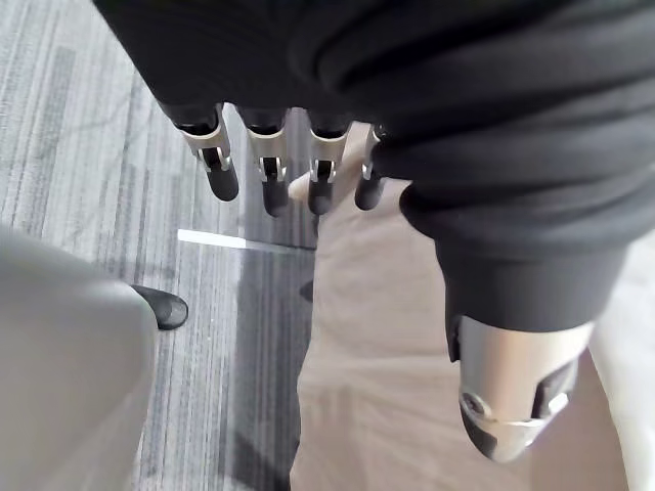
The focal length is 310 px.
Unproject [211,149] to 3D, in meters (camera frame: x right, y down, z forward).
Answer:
(-0.054, -0.046, 0.134)

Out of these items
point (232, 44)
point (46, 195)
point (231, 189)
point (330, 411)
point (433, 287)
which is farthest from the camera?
point (46, 195)

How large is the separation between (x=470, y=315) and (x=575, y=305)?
0.021 m

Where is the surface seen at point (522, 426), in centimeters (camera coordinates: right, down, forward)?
(4.8, 4.4, 8.1)

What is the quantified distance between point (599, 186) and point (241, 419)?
2.030ft

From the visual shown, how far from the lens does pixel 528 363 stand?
0.234ft

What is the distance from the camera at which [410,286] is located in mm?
314

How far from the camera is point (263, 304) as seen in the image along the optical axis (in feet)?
1.994

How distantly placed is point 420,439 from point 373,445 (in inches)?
2.52

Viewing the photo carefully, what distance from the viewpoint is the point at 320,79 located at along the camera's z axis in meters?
0.064

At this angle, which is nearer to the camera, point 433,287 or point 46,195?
point 433,287

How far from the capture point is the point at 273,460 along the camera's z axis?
21.75 inches

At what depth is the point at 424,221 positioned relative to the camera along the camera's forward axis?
7.1 cm

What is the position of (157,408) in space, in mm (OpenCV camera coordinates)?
(-291, 249, 504)

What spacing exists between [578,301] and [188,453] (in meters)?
0.619

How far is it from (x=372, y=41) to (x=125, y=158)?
2.160 feet

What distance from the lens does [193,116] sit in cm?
9.9

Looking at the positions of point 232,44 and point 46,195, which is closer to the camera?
point 232,44

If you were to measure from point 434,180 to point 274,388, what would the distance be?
597mm

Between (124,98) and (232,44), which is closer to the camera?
(232,44)

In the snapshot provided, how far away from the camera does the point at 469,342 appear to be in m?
0.078

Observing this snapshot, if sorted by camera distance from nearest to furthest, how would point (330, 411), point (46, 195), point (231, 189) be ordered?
1. point (231, 189)
2. point (330, 411)
3. point (46, 195)

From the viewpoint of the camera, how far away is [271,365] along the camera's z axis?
1.925 feet
